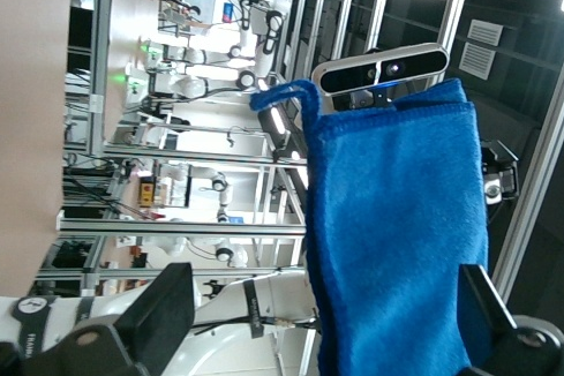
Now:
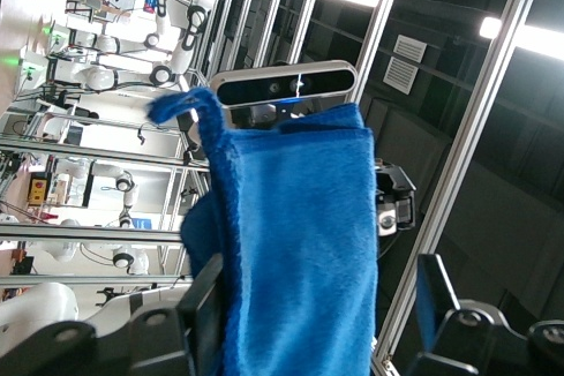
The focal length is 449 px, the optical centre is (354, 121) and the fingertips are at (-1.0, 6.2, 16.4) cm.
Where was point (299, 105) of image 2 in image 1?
[393, 89]
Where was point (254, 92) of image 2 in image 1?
[352, 79]
